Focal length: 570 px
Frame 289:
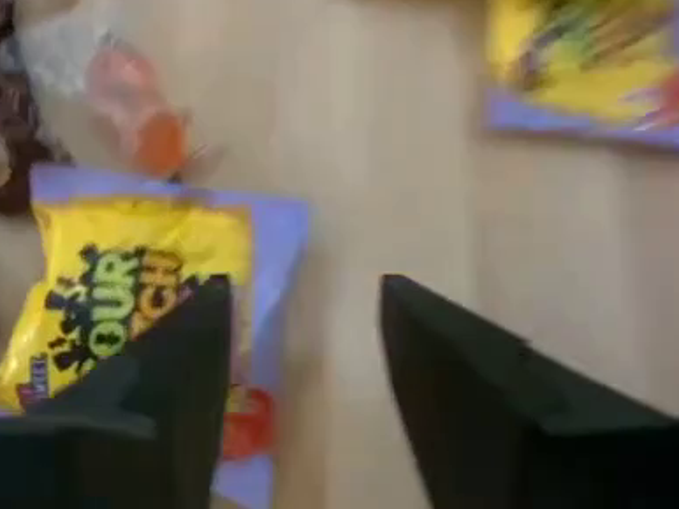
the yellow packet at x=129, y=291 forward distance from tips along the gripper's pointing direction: 3.4 cm.
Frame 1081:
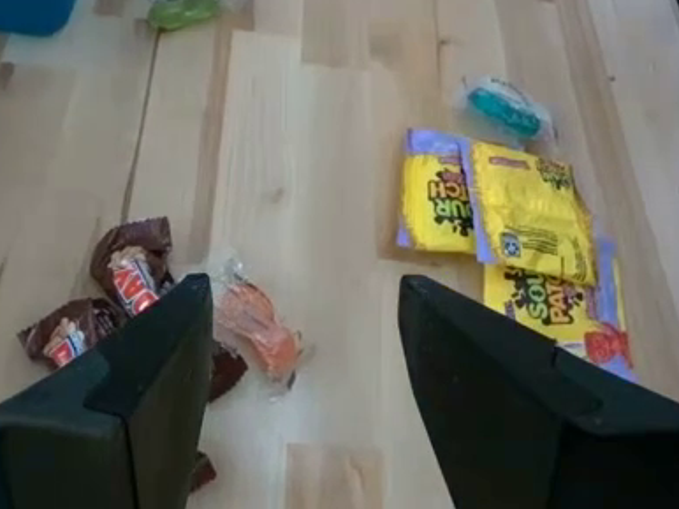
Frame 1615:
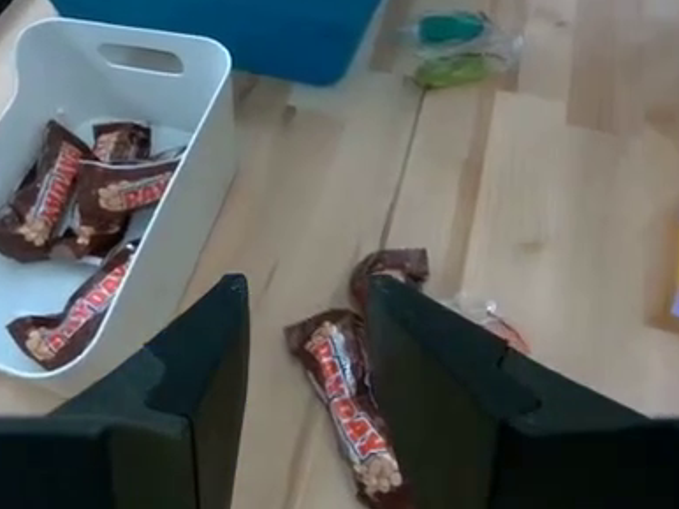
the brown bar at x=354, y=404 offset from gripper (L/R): Right by 3.4 cm.
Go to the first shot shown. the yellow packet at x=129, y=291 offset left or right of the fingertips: Left by 4.3 cm.
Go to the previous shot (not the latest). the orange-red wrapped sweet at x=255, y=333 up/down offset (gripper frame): Down by 9.3 cm.
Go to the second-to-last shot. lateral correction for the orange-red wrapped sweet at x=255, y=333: Left by 1.1 cm.
